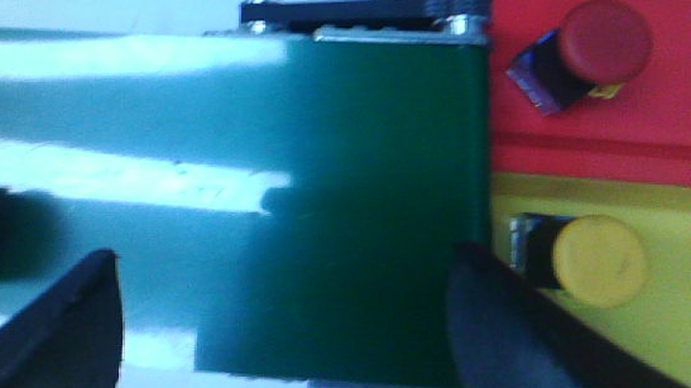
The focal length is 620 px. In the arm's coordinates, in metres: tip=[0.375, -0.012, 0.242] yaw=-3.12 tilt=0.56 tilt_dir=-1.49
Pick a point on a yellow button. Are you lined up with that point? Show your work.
Yellow button: at (599, 255)
Going straight down, the gripper lands at: (311, 270)
Error right in the image ≈ 0.116 m
Error up in the image ≈ 0.004 m
Image right, in the arm's axes = (cos(yaw), sin(yaw)) = (cos(-3.12), sin(-3.12)) = (-1.000, -0.022)
Image up, in the arm's axes = (-sin(yaw), cos(yaw)) = (0.022, -1.000)
Move = error right × image right + error up × image up = 0.116 × (-1.000, -0.022) + 0.004 × (0.022, -1.000) = (-0.116, -0.007) m
New position = tip + move = (0.375, -0.012) + (-0.116, -0.007) = (0.259, -0.019) m
Distance to move = √((-0.116)² + (-0.007)²) = 0.116 m
Lined up (within 0.02 m)? 0.116 ≥ 0.02, so no
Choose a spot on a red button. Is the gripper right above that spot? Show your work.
Red button: at (605, 37)
Going straight down, the gripper lands at: (311, 270)
Error right in the image ≈ 0.127 m
Error up in the image ≈ 0.095 m
Image right, in the arm's axes = (cos(yaw), sin(yaw)) = (cos(-3.12), sin(-3.12)) = (-1.000, -0.022)
Image up, in the arm's axes = (-sin(yaw), cos(yaw)) = (0.022, -1.000)
Move = error right × image right + error up × image up = 0.127 × (-1.000, -0.022) + 0.095 × (0.022, -1.000) = (-0.125, -0.098) m
New position = tip + move = (0.375, -0.012) + (-0.125, -0.098) = (0.250, -0.110) m
Distance to move = √((-0.125)² + (-0.098)²) = 0.159 m
Lined up (within 0.02 m)? 0.159 ≥ 0.02, so no
